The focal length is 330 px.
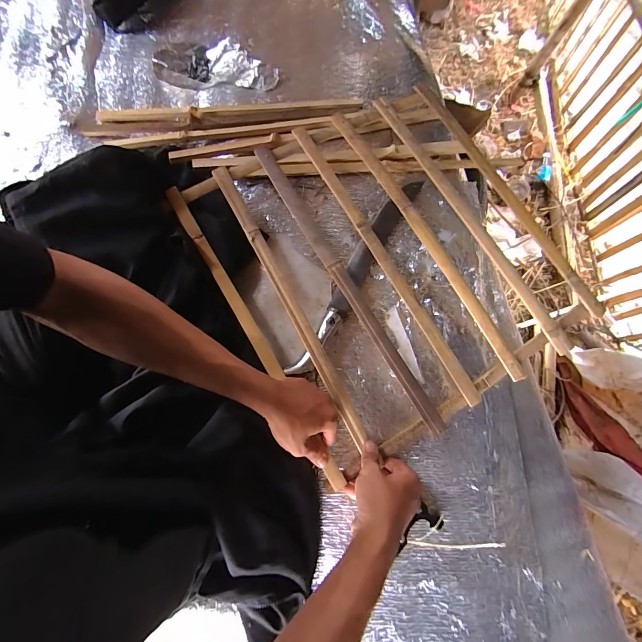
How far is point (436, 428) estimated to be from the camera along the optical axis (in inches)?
18.10

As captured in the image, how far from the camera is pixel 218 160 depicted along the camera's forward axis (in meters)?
0.58

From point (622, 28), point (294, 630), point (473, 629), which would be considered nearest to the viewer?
point (294, 630)

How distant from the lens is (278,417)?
39.7 centimetres

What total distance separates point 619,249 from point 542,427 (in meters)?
1.14

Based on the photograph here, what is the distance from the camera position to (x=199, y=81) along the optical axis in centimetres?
65.1

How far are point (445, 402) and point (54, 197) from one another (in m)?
0.62

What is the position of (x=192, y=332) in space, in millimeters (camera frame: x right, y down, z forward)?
(-144, 12, 367)

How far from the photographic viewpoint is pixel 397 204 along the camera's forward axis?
1.757 feet

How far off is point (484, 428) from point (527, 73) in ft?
6.13

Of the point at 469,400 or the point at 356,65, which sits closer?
the point at 469,400

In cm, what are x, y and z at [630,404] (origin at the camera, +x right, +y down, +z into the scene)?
(87.0, 23.4, 93.3)

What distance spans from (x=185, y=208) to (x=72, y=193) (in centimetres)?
14.6

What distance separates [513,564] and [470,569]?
59mm

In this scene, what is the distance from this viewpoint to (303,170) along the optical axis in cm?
58.9

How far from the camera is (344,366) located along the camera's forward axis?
0.52 metres

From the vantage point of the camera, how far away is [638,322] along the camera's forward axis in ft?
4.02

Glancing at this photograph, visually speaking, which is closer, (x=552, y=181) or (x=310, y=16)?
(x=310, y=16)

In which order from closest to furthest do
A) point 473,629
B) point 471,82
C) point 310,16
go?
1. point 473,629
2. point 310,16
3. point 471,82

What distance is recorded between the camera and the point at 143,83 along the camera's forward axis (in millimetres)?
663

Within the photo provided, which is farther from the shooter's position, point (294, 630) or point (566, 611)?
point (566, 611)

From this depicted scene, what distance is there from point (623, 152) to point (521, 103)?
65.3 centimetres

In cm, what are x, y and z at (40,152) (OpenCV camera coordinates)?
(-54.3, -32.7, 62.8)
